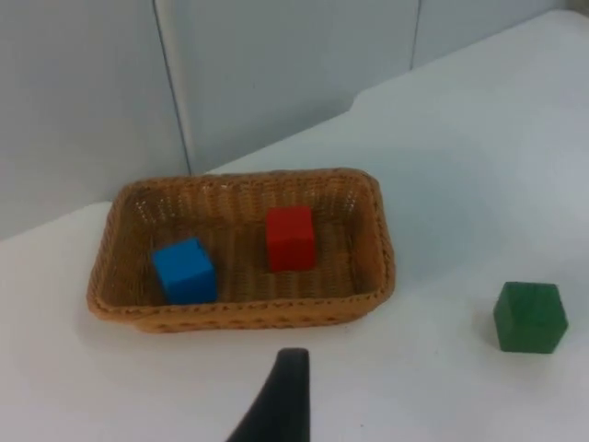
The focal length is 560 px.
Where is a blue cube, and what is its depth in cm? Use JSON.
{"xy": [185, 269], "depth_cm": 55.1}
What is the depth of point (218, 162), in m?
0.79
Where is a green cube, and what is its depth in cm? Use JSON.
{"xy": [529, 316], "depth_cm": 52.2}
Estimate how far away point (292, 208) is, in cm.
60.4
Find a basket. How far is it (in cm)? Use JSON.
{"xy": [240, 316], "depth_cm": 51.5}
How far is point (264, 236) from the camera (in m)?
0.65
